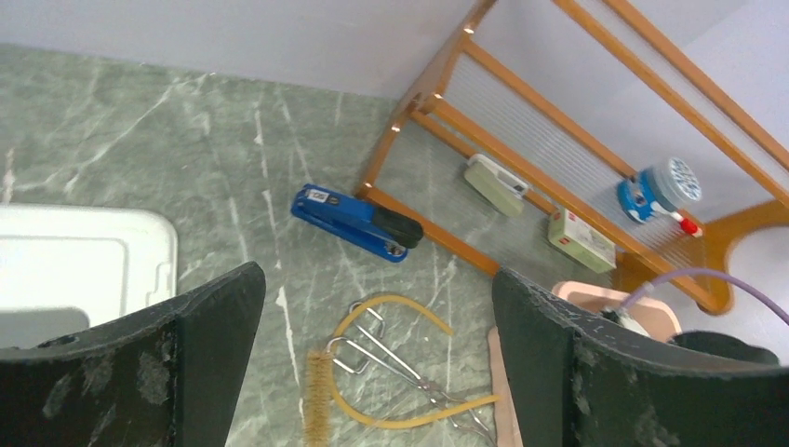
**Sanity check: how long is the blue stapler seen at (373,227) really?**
~14.6 cm

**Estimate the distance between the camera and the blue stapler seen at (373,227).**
~45.5 cm

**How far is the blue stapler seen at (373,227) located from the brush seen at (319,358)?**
~15.0 cm

